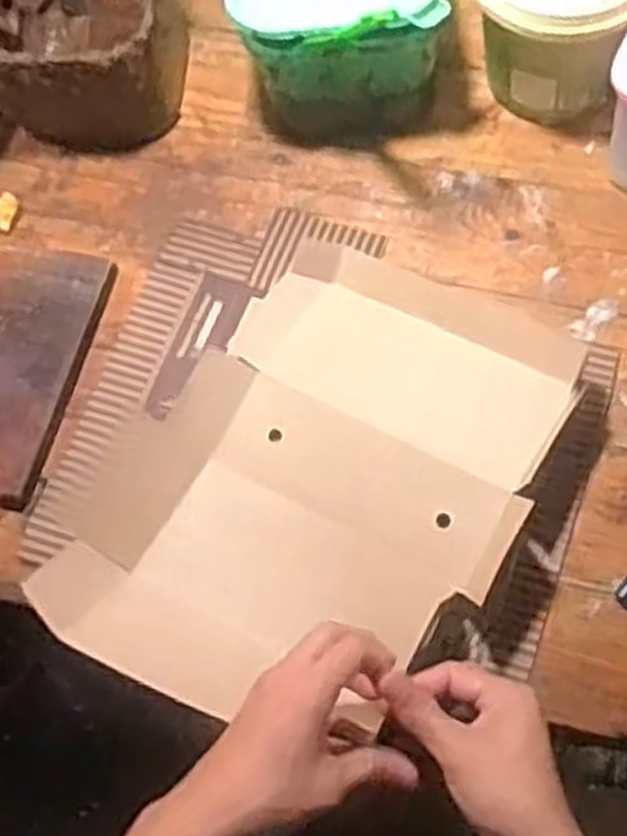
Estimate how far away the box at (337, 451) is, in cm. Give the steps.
Edge pixels: (461, 287), (195, 709)
Real size ≈ 33.7 cm
Size in the image = √((461 − 195)² + (709 − 287)²) = 499 px
Focal length ≈ 980 px
Depth = focal length × real size ÷ size in the image = 980 × 33.7 ÷ 499 = 66.2 cm
